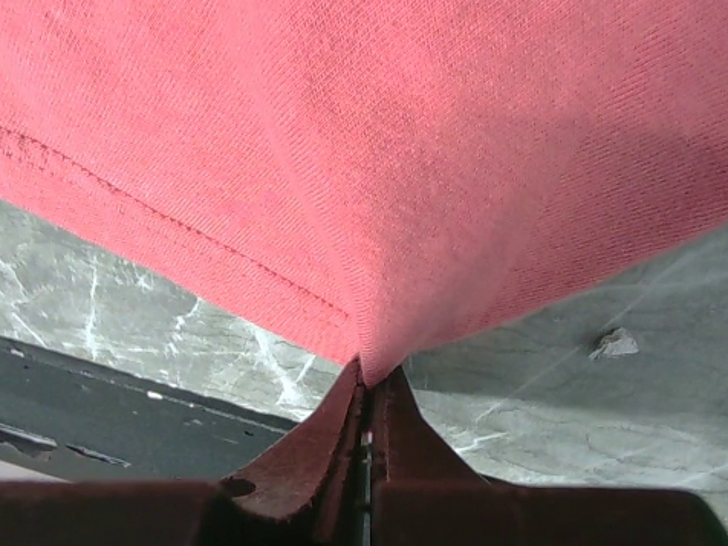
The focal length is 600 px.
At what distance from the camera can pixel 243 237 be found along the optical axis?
127mm

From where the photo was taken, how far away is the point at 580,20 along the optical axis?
75mm

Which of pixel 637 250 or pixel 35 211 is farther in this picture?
pixel 35 211

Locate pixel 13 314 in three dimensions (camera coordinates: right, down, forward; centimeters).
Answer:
(-10.9, 1.3, 19.2)

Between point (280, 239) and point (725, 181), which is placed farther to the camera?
point (280, 239)

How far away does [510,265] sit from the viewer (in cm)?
10.8

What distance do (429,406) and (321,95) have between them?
9.0cm

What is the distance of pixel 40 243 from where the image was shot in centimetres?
15.6

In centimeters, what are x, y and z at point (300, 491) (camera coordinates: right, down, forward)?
(-0.8, 2.7, 7.2)

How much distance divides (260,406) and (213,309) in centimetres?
4.5

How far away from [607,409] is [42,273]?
150mm

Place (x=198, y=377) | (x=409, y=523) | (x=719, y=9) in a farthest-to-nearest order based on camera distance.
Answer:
(x=198, y=377), (x=719, y=9), (x=409, y=523)

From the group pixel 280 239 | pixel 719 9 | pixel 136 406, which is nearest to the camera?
pixel 719 9

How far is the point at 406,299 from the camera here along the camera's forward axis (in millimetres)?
119

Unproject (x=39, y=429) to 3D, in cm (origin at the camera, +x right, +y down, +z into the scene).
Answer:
(-13.6, 6.6, 25.5)

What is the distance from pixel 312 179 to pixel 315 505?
0.191ft

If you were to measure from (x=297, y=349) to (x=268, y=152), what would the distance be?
0.203ft

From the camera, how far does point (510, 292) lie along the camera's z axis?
0.371 ft

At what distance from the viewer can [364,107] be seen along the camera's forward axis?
93 mm

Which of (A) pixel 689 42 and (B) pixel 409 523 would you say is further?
(A) pixel 689 42

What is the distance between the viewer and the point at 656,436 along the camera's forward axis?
0.134 meters

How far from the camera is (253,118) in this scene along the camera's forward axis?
0.338 ft

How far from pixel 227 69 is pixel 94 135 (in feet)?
0.116
